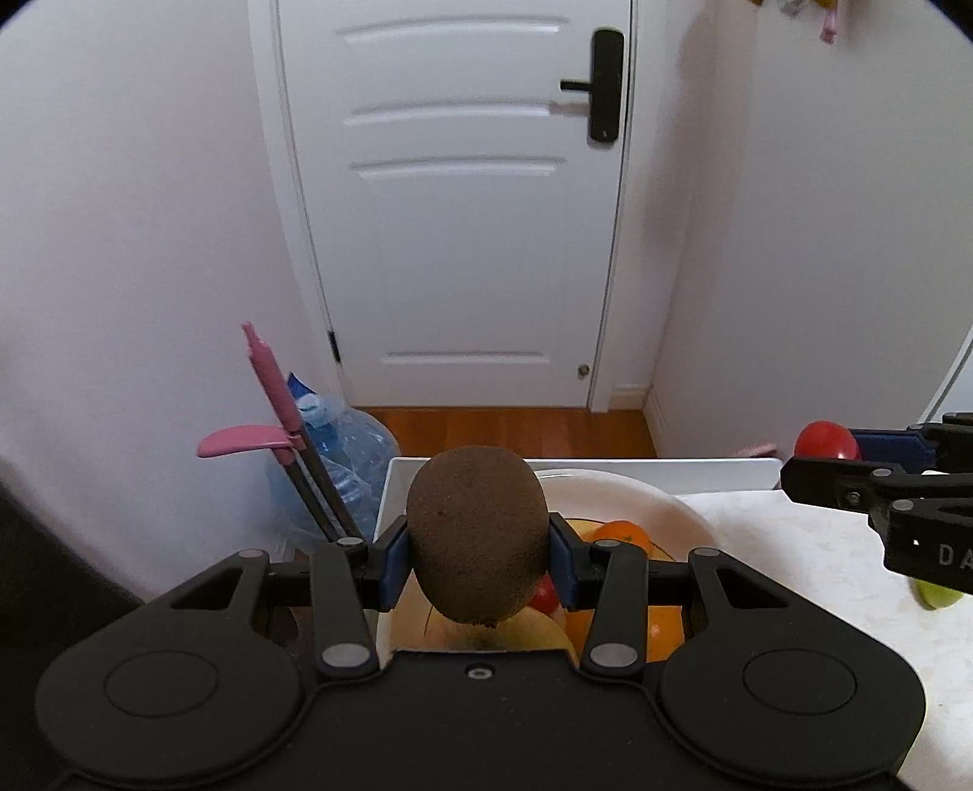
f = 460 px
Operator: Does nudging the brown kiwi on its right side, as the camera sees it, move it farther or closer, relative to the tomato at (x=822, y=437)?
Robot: farther
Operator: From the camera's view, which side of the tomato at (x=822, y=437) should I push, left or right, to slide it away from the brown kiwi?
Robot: left
